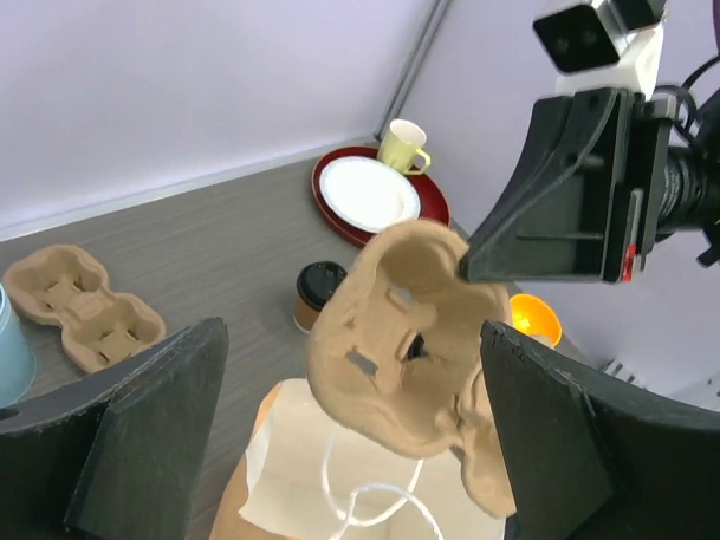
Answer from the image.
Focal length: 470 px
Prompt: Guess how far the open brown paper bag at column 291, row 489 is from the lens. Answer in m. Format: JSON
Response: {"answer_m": 0.590}

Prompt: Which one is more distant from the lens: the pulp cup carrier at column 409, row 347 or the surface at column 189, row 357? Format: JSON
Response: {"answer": "pulp cup carrier at column 409, row 347"}

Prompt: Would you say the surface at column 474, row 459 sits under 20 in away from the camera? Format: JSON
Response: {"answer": true}

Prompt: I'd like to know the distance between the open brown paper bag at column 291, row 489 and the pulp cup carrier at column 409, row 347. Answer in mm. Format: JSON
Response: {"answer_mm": 425}

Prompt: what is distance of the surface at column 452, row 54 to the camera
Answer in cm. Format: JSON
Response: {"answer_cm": 94.2}

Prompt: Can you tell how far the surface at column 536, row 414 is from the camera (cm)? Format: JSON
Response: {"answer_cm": 10.2}

